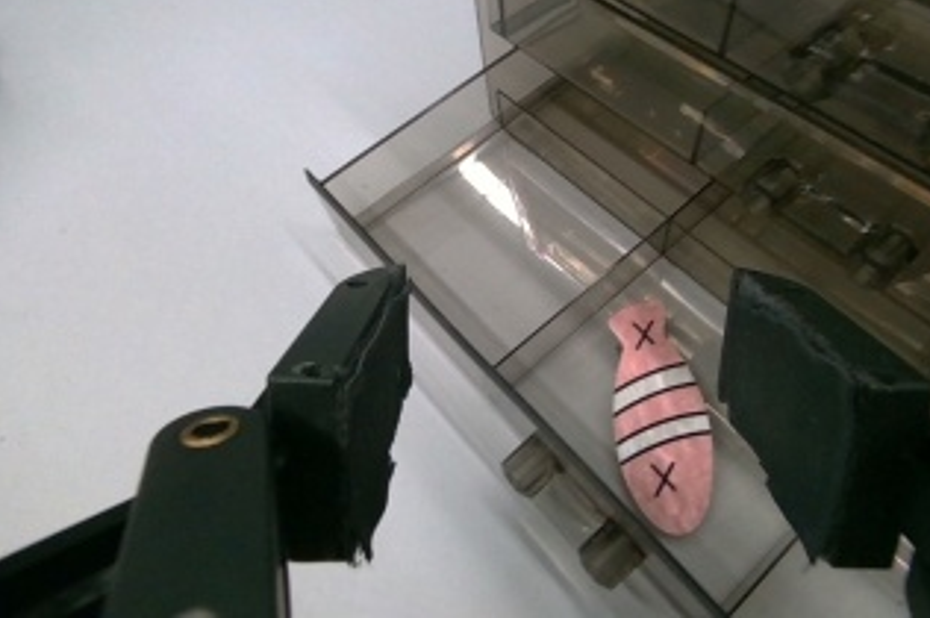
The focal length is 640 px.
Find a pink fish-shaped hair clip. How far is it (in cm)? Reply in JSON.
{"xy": [666, 448], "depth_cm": 15.3}
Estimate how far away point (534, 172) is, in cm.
21.1
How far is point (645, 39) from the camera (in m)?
0.146
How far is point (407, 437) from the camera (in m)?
0.167
